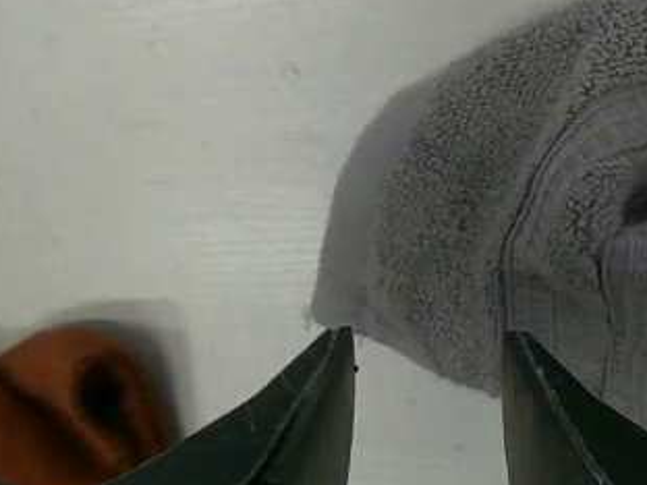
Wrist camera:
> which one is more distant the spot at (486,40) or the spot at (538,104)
the spot at (486,40)
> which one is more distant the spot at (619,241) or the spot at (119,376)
the spot at (119,376)
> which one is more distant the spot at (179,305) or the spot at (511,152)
the spot at (179,305)
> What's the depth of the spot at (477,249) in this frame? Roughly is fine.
approximately 166 mm
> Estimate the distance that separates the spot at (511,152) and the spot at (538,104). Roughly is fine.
approximately 10 mm
